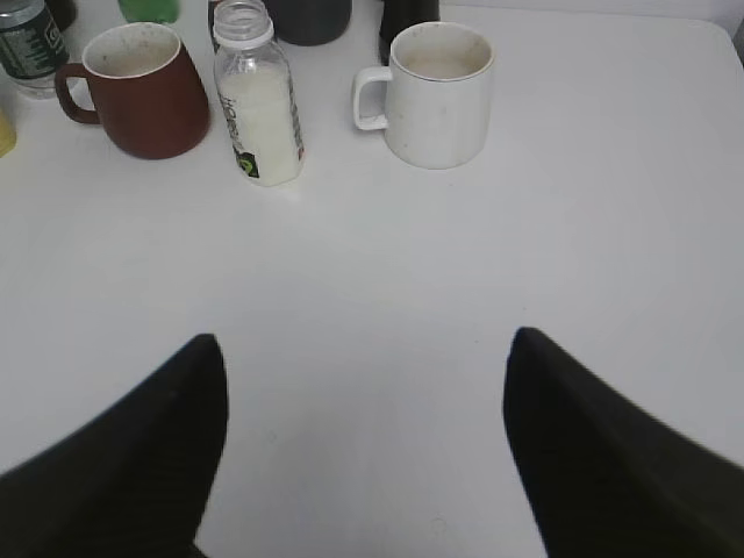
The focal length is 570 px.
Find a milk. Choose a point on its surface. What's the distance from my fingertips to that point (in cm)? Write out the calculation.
Where the fingertips would meet: pixel (369, 377), depth: about 12.1 cm
Milk: pixel (258, 98), depth: about 39.8 cm
Forward = object depth - fingertip depth = 39.8 - 12.1 = 27.7 cm
Right of the fingertips: about -8.0 cm
Down from the fingertips: about -13.6 cm
Total distance = sqrt(forward^2 + right^2 + down^2) = sqrt(27.7^2 + (-8.0)^2 + (-13.6)^2) = 31.9 cm
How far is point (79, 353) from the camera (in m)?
0.376
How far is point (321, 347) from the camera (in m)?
0.376
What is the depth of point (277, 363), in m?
0.370
